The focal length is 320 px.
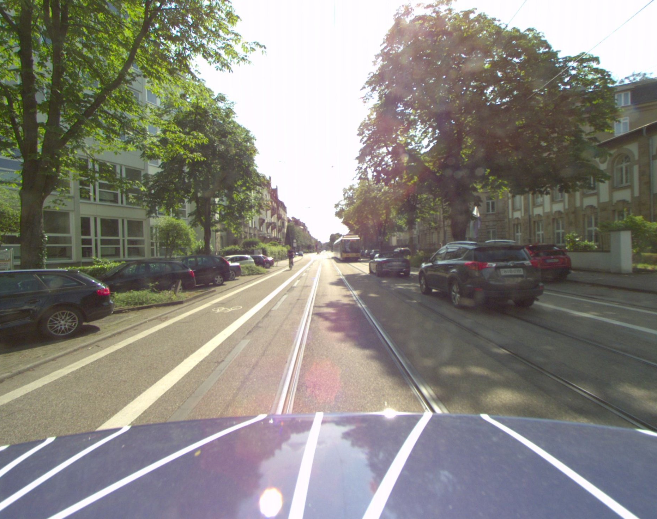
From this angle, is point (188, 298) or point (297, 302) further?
point (188, 298)

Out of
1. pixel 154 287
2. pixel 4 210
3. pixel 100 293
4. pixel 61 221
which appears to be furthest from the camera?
pixel 61 221

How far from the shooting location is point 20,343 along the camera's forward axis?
5.72 meters

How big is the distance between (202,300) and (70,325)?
5413mm

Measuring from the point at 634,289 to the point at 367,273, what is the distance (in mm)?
13137

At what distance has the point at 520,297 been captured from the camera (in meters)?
6.86

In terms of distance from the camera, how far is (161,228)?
88.0 feet

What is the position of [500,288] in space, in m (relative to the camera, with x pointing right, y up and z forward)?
(3.60, -0.60, 6.87)

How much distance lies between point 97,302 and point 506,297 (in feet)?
28.1

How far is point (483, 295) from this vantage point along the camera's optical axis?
6.97 m

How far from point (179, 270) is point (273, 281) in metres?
6.68

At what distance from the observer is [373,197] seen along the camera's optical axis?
45.6 m

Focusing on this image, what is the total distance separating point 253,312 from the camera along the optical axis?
915cm

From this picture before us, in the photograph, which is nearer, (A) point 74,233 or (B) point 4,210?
(B) point 4,210

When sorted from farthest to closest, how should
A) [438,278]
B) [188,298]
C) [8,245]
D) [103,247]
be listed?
[103,247], [8,245], [188,298], [438,278]

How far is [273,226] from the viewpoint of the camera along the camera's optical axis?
260 feet

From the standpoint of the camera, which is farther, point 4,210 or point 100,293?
point 4,210

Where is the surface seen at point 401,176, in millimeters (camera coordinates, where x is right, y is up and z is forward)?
(5509, 6364, 24610)

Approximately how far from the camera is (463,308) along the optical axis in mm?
7631

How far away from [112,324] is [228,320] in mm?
2997

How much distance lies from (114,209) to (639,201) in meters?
33.1

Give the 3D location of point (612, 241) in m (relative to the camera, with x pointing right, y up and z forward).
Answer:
(12.56, 0.83, 14.61)

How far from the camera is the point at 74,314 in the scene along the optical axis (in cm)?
630
